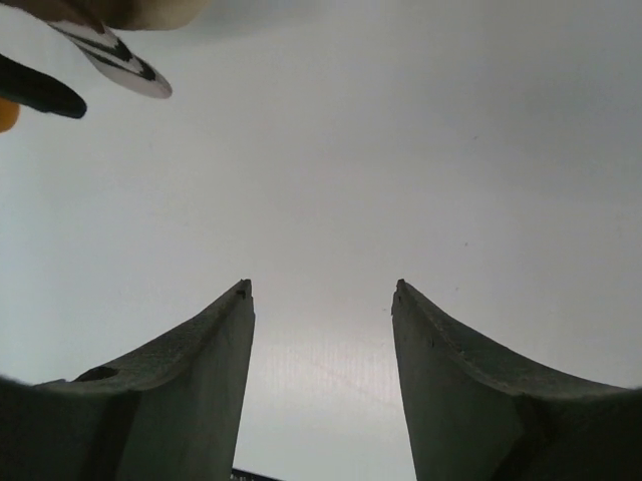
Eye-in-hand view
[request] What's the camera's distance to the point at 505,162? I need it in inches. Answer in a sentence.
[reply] From the viewpoint of this photo, the point at 505,162 is 9.6 inches away.
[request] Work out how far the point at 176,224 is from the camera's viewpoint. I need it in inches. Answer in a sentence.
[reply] The distance from the camera to the point at 176,224 is 13.3 inches.
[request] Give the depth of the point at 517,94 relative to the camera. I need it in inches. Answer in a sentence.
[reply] The distance from the camera to the point at 517,94 is 9.4 inches.
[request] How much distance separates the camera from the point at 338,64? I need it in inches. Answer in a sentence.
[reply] From the lens, the point at 338,64 is about 10.9 inches away.
